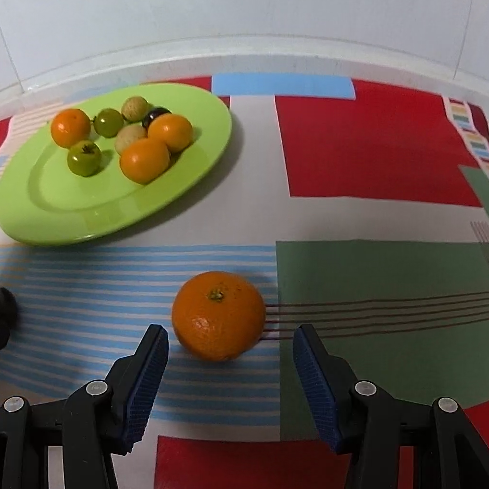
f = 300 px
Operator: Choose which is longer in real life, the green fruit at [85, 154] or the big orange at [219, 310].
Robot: the big orange
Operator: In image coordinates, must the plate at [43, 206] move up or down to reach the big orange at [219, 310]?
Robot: down
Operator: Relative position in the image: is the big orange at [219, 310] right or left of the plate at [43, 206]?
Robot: right
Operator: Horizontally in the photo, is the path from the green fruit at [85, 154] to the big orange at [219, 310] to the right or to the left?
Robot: right
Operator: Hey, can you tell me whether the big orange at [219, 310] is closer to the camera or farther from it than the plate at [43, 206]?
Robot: closer
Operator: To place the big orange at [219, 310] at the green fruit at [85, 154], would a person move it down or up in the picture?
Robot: up
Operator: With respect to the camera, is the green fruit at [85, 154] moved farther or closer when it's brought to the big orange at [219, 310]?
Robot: closer
